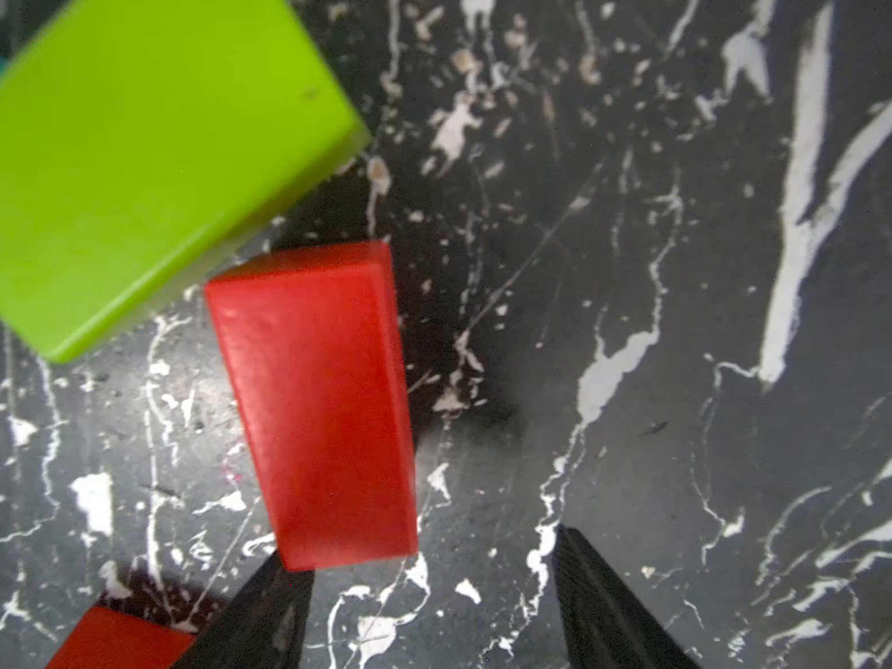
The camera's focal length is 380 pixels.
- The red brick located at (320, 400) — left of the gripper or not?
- yes
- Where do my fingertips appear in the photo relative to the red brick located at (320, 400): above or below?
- below
